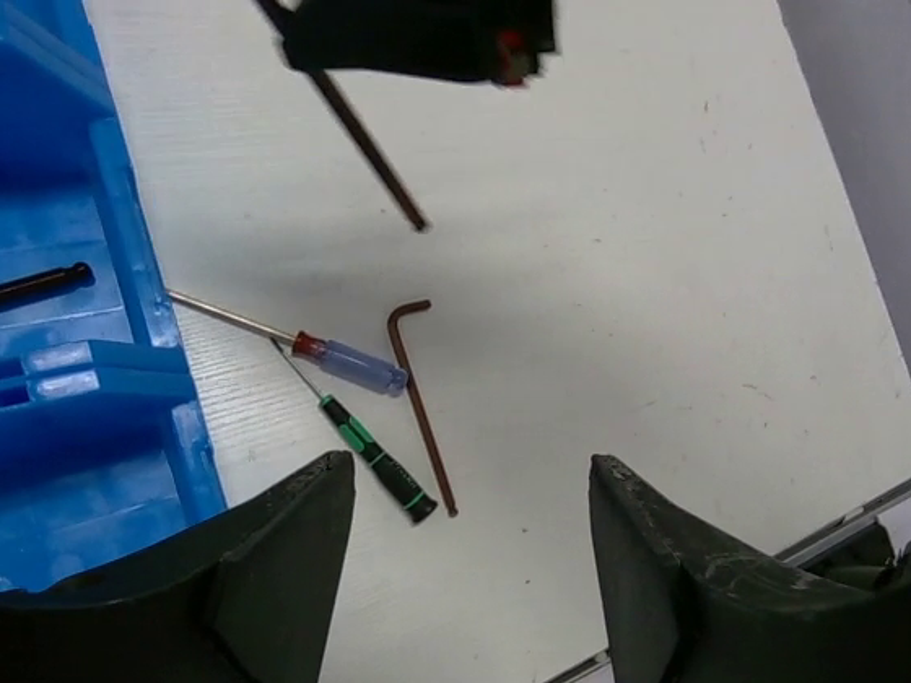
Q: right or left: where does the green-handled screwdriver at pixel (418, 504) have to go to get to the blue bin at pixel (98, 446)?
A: left
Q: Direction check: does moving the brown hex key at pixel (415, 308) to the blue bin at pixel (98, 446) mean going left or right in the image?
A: left
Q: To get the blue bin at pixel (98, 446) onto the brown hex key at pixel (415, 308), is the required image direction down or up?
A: up
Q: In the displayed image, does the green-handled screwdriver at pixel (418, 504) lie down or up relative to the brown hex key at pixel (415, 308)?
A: down
